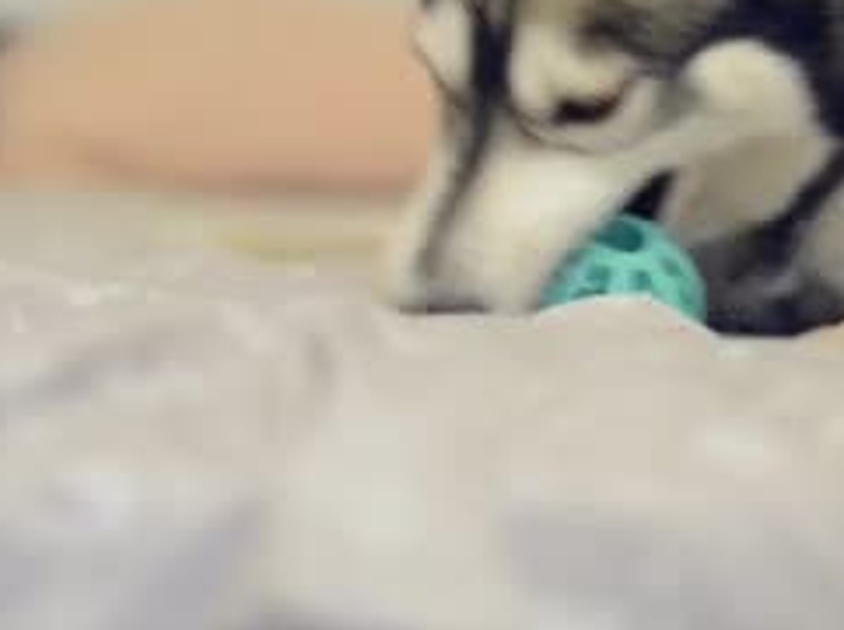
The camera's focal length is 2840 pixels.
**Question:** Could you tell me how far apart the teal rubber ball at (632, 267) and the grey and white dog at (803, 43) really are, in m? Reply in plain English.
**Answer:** Straight-line distance, the teal rubber ball at (632, 267) to the grey and white dog at (803, 43): 0.160 m.

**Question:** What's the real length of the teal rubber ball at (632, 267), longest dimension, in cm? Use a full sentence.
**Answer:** Lengthwise, the teal rubber ball at (632, 267) comes in at around 7.7 cm.

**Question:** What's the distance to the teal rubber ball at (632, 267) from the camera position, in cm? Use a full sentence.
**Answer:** Looking through the camera, the teal rubber ball at (632, 267) is about 159.3 cm away.

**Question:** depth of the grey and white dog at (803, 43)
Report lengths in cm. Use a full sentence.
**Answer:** The estimated depth of the grey and white dog at (803, 43) from the camera is 160.4 cm.

